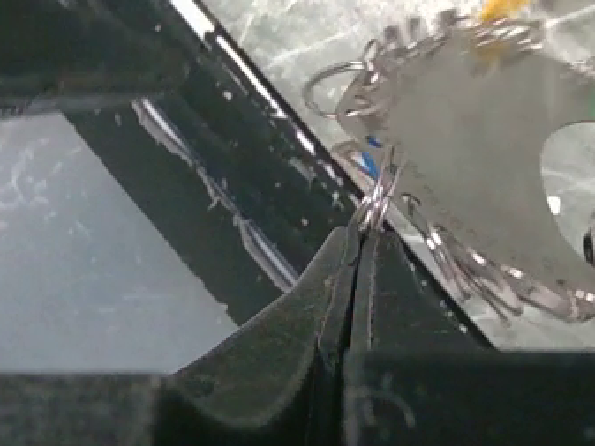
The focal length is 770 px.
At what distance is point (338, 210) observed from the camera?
39.9 cm

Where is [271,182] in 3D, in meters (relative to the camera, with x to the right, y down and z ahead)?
(-0.013, -0.022, 0.413)

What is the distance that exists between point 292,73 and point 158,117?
90 millimetres

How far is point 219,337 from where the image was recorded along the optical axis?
470 millimetres

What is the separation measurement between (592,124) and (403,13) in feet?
0.33

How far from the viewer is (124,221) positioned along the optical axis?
1.558 ft

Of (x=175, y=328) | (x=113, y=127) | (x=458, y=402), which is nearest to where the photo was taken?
(x=458, y=402)

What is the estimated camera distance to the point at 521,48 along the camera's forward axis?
1.056ft

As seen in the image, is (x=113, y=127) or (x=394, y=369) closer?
(x=394, y=369)

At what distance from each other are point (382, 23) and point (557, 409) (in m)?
0.34

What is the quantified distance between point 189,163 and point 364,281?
33.2cm

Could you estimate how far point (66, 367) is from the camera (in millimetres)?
550

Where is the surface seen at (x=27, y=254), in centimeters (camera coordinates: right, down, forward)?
(-17.4, 1.9, 53.1)

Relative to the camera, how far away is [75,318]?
0.53 m

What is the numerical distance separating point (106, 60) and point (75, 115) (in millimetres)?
324

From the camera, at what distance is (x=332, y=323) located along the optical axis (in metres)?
0.10

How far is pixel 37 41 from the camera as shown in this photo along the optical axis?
15.5 cm

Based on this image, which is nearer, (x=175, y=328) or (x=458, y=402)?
(x=458, y=402)

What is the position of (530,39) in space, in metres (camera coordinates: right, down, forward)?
(0.102, -0.080, 0.319)

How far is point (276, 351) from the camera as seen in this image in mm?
87

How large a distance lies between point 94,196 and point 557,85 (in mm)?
287

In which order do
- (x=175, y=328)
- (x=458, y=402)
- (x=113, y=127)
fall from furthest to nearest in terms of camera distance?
(x=175, y=328) → (x=113, y=127) → (x=458, y=402)
